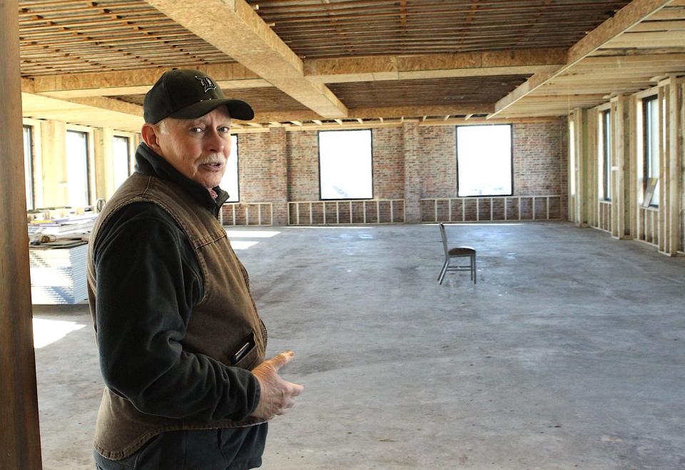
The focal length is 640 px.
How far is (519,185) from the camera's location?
67.6 feet

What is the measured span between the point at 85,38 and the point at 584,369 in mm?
6789

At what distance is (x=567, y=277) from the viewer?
9.52 m

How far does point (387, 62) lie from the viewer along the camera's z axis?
9367 mm

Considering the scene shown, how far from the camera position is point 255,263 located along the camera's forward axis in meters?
12.1

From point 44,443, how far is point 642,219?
12641 millimetres

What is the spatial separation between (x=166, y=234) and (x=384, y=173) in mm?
20116

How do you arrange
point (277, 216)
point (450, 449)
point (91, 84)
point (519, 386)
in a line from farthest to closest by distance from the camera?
point (277, 216) → point (91, 84) → point (519, 386) → point (450, 449)

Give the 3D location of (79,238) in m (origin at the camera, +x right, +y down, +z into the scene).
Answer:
(-3.81, 0.05, 9.32)

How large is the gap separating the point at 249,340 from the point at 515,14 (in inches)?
260

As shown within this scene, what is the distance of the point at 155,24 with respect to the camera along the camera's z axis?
7293 mm

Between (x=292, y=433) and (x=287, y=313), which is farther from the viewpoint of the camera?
(x=287, y=313)

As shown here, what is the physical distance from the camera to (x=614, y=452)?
3.61 m

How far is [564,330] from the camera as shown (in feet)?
21.1

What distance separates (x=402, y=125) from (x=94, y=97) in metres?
10.4

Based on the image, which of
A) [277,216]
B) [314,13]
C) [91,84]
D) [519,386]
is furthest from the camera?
[277,216]

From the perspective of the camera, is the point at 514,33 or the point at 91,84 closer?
the point at 514,33

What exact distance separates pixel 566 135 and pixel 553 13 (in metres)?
13.8

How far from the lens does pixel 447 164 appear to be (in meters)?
20.9

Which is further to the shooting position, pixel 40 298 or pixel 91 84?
pixel 91 84

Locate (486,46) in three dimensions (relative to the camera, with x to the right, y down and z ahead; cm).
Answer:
(199, -260, 886)

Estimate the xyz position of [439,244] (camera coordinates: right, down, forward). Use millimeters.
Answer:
(2152, 221, 14227)

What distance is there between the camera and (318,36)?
26.3 ft
